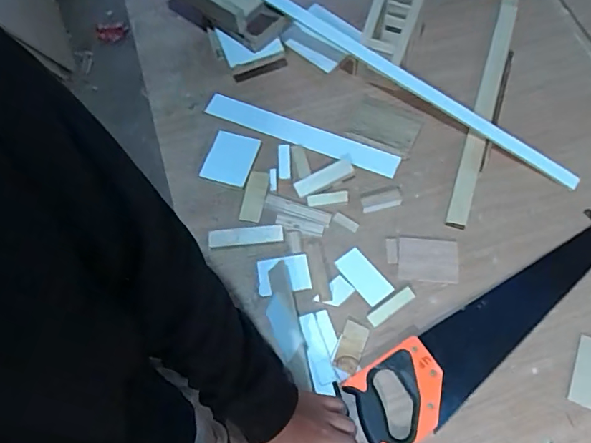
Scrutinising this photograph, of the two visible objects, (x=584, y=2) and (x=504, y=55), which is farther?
(x=584, y=2)

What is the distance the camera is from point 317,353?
655 mm

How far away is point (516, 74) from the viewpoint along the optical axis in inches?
33.57

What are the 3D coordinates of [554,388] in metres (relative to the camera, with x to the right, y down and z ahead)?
(0.346, 0.224, 0.623)

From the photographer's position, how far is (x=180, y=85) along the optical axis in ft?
2.941

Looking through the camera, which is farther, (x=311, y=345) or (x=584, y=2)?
(x=584, y=2)

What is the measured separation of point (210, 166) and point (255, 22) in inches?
10.89

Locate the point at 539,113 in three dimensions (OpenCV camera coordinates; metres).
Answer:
(0.421, -0.185, 0.835)

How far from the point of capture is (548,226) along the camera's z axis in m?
0.732

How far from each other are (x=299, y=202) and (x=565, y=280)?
411mm

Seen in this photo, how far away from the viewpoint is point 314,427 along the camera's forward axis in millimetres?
536

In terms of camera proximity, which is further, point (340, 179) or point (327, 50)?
point (327, 50)

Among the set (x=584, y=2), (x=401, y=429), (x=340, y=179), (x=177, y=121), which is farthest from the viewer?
(x=584, y=2)

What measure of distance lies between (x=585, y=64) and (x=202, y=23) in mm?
708

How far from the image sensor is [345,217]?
2.483 ft

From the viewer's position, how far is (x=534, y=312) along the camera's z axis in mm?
669

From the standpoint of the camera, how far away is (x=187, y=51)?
945 mm

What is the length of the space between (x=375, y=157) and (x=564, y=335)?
39.0 cm

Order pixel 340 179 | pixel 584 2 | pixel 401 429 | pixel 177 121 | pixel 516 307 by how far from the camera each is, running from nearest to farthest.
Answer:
1. pixel 401 429
2. pixel 516 307
3. pixel 340 179
4. pixel 177 121
5. pixel 584 2

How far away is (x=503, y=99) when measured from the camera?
0.844 m

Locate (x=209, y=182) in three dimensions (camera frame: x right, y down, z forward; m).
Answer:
(-0.139, -0.063, 0.805)

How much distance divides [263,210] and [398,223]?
21.1 cm

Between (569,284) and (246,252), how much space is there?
0.476 metres
